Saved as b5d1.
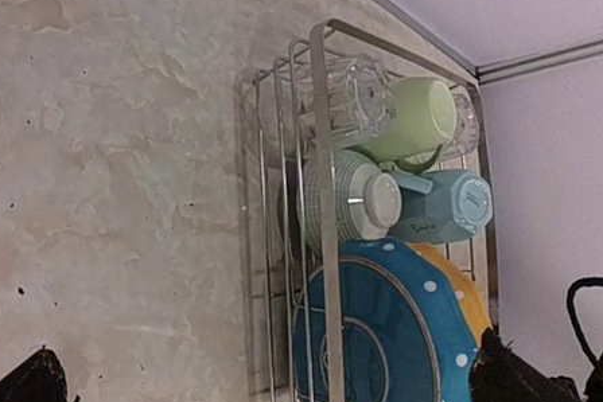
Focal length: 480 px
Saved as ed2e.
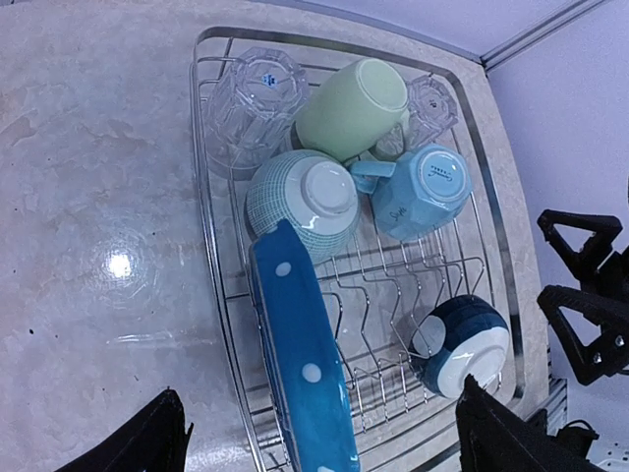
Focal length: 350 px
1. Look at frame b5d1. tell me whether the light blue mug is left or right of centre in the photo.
right
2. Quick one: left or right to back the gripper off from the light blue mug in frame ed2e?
left
